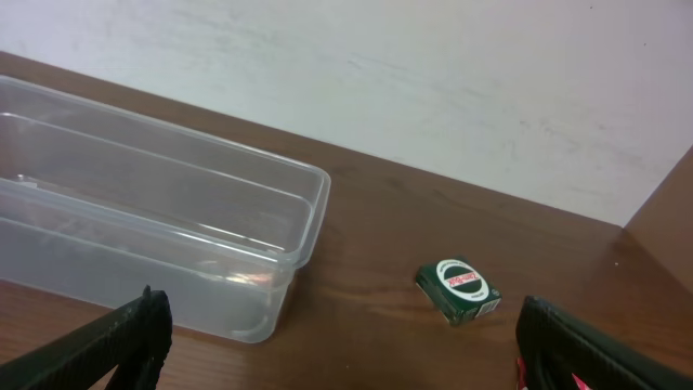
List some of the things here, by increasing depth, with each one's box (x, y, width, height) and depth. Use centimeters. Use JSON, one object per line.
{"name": "clear plastic bin", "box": [0, 77, 330, 265], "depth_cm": 30.7}
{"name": "green box", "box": [415, 257, 86, 69], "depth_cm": 34.4}

